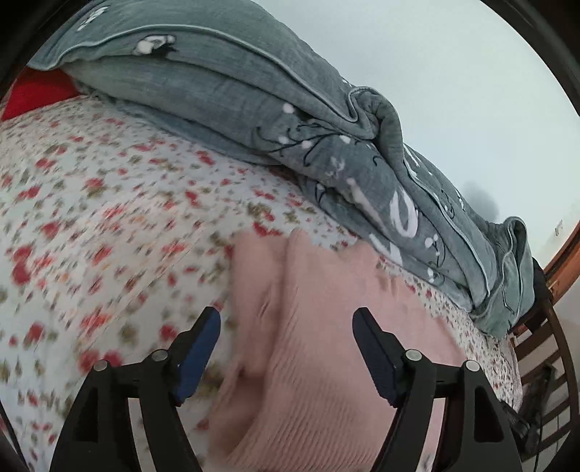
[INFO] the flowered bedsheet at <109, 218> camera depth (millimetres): 152
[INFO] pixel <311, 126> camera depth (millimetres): 306
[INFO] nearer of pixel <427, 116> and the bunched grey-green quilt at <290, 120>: bunched grey-green quilt at <290, 120>
